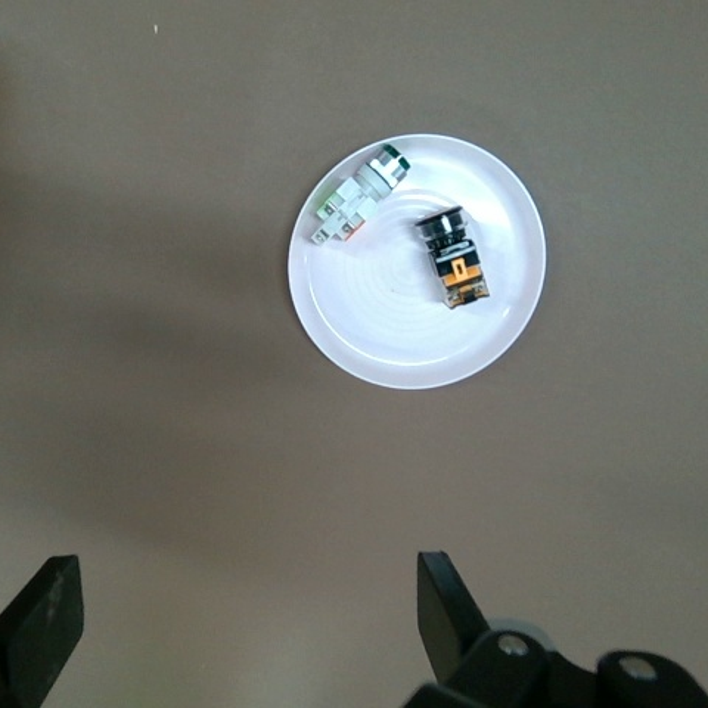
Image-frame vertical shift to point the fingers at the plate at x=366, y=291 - up
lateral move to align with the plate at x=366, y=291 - 74 millimeters to the right
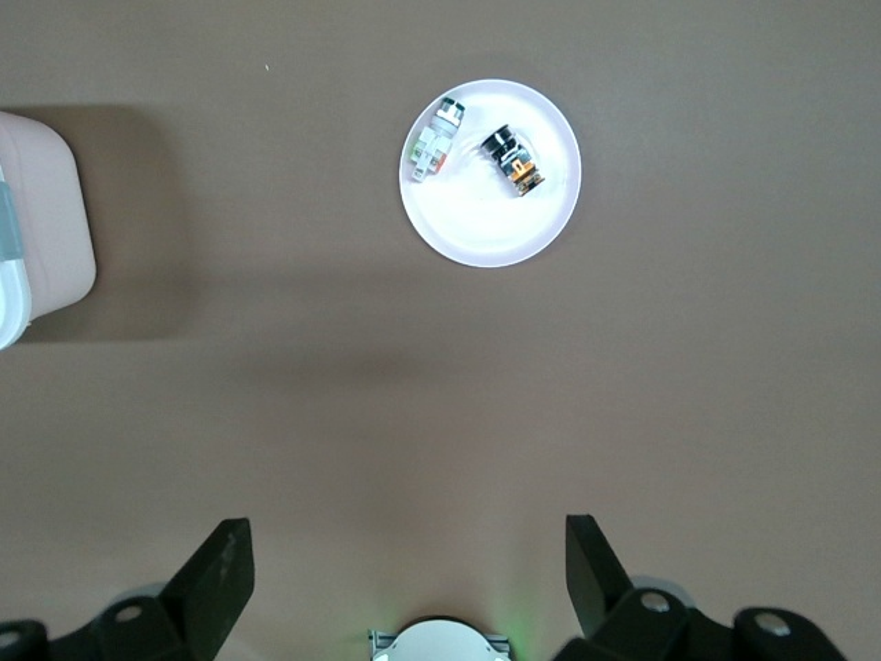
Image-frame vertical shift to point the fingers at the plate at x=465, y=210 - up
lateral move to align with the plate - 38 millimeters to the right
